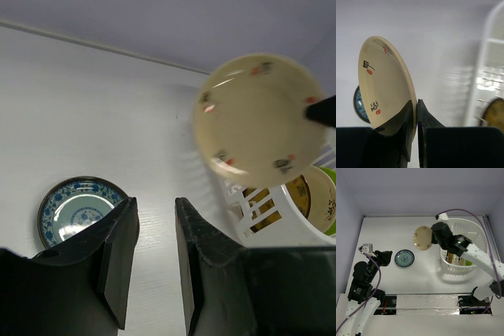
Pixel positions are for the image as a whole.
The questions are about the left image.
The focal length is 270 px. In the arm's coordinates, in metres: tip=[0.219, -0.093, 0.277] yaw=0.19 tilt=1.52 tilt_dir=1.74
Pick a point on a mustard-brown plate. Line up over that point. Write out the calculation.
Mustard-brown plate: pixel (301, 195)
Going straight down, the gripper lands at: (65, 297)
Gap right in the image ~ 0.352 m
Gap up in the image ~ 0.177 m
Image right, in the arm's axes = (cos(yaw), sin(yaw)) = (cos(0.19), sin(0.19)) = (0.982, 0.189)
Image up, in the arm's axes = (-sin(yaw), cos(yaw)) = (-0.189, 0.982)
Move = gap right * image right + gap up * image up = 0.352 * (0.982, 0.189) + 0.177 * (-0.189, 0.982) = (0.312, 0.240) m
New position = tip + move = (0.219, -0.093) + (0.312, 0.240) = (0.531, 0.147) m
Length of the move = sqrt(0.312**2 + 0.240**2) = 0.394 m
Lined up before moving (within 0.02 m)? 0.394 >= 0.02, so no
